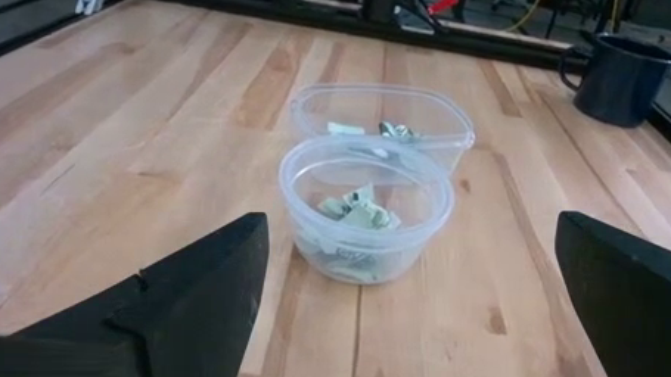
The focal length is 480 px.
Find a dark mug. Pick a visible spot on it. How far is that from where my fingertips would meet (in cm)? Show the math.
Where the fingertips would meet: at (425, 239), depth: about 10.9 cm
Dark mug: at (628, 64), depth: about 55.5 cm
Ahead = object depth - fingertip depth = 55.5 - 10.9 = 44.6 cm
Right of the fingertips: about 28.0 cm
Down from the fingertips: about -12.7 cm
Total distance = sqrt(ahead^2 + right^2 + down^2) = sqrt(44.6^2 + 28.0^2 + (-12.7)^2) = 54.2 cm
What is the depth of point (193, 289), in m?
0.071
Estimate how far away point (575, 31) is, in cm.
355.8
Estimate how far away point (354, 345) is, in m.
0.253
